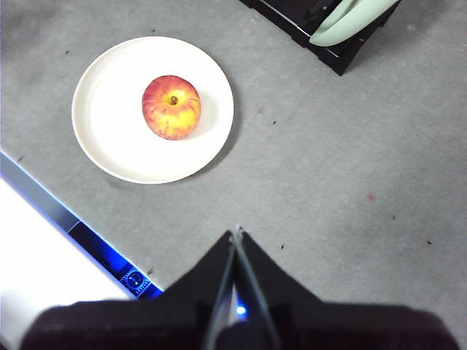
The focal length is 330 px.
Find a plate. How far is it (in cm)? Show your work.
Location: (114, 135)
Opposite edges: (71, 110), (233, 110)
Size in pixels = 233 - 71 = 162 px
Real size ≈ 20.1 cm
Depth = focal length · real size / size in pixels = 330 · 20.1 / 162 = 40.9 cm
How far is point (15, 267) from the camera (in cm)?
38.3
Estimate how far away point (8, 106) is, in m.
0.433
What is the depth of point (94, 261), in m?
0.391
